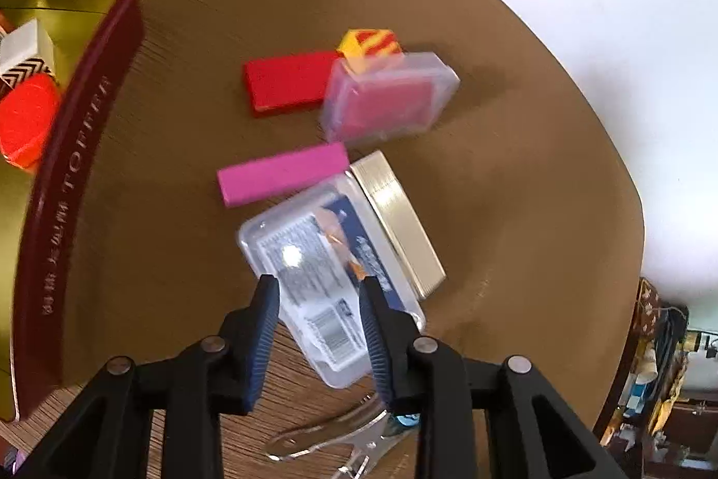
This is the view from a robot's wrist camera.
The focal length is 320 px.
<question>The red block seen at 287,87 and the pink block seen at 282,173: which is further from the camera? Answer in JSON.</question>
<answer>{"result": "red block"}</answer>
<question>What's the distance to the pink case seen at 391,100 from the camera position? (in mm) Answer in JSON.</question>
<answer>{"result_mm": 157}</answer>
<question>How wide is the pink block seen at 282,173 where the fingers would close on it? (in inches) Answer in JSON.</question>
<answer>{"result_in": 0.7}</answer>
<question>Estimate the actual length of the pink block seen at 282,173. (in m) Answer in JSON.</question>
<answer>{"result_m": 0.062}</answer>
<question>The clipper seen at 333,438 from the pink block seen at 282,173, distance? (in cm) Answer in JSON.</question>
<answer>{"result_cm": 15.9}</answer>
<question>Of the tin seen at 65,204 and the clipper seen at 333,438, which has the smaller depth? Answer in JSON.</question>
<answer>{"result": "tin"}</answer>
